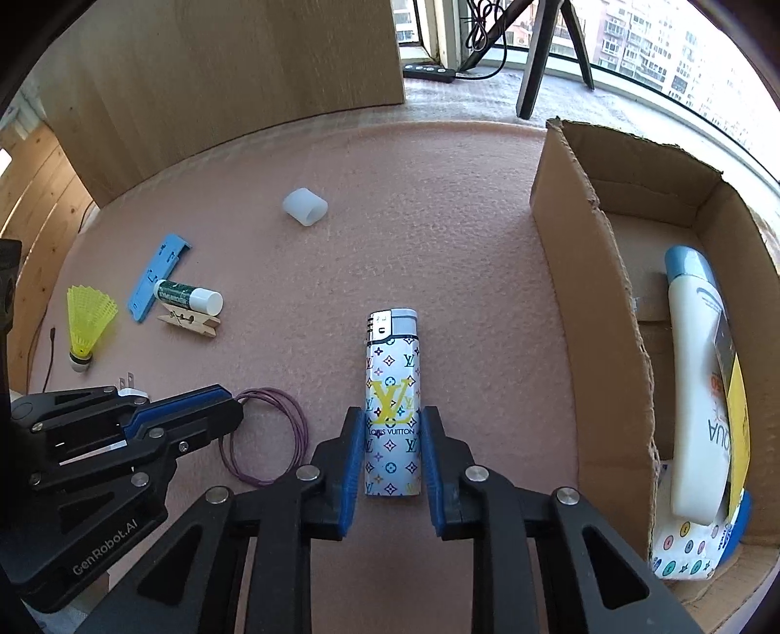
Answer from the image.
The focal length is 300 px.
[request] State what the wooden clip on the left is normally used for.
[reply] Hanging up laundry or clipping things together
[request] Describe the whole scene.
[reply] A gripper reaches over a pinkish-brown tabletop towards a white lighter with a colourful pattern, while a second black arm labelled GenRobot.AI extends from the left. Around it lie a yellow shuttlecock, a wooden clothespin, a small green and white tube, a blue plastic piece, a purple cord and a small white cap-like object. An open cardboard box holding a white bottle with a blue cap and other items stands on the right, and buildings are visible through a window behind.
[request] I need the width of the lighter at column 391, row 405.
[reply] Around 2.2 centimetres, I'd say.
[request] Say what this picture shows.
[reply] Black gripper jaws with blue inner pads are positioned around a patterned lighter on a pinkish-brown surface, with small objects scattered to the left and an open cardboard box on the right.
